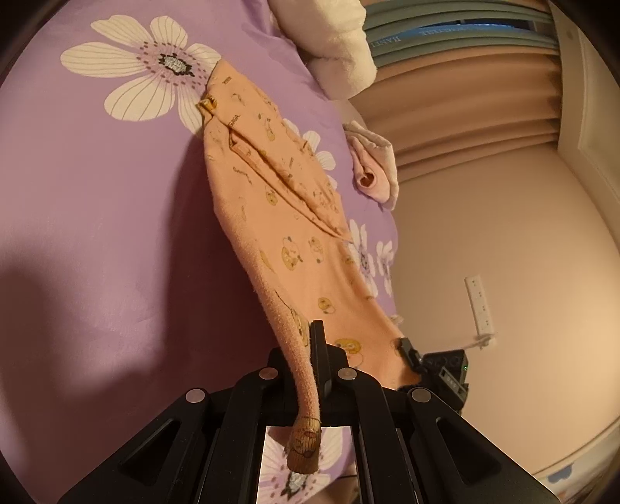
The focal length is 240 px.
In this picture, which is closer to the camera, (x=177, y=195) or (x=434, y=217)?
(x=177, y=195)

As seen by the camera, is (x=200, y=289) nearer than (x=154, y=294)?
No

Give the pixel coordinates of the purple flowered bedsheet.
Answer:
(97,202)

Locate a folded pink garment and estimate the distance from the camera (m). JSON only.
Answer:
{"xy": [371, 166], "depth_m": 0.655}

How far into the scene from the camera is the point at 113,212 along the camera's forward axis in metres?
0.105

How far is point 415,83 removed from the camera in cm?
98.8

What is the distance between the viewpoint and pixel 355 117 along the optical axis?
1.033 meters

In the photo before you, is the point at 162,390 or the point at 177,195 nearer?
the point at 162,390

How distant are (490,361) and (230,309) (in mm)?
1331

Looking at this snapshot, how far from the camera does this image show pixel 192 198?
169 mm

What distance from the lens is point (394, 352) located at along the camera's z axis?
0.912 ft

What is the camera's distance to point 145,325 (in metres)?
0.110

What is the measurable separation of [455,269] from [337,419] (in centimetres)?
144.0

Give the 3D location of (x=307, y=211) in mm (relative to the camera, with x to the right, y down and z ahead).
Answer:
(-3, -83, 358)

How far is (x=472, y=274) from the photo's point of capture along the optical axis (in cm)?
115.7

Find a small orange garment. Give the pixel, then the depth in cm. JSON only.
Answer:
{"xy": [279, 216], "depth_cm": 28.5}

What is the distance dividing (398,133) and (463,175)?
0.606 meters

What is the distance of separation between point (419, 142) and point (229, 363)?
5.752 ft

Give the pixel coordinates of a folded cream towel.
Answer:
(337,50)

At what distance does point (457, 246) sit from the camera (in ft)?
4.185

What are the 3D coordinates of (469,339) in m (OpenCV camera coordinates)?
(0.855, 0.390, 1.024)
